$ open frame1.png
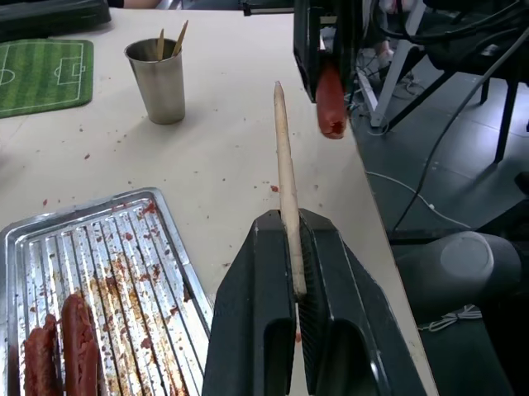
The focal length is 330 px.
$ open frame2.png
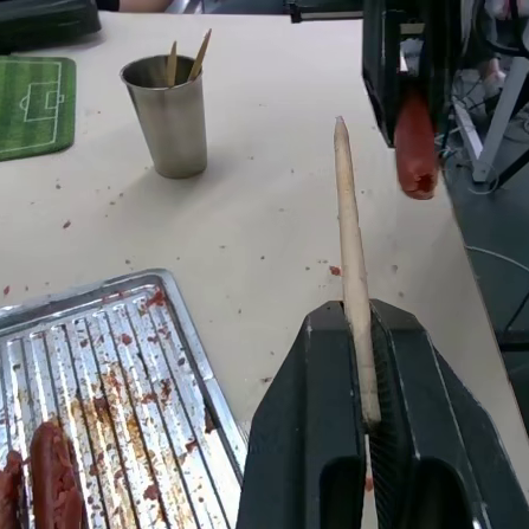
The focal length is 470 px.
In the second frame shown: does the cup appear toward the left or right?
Left.
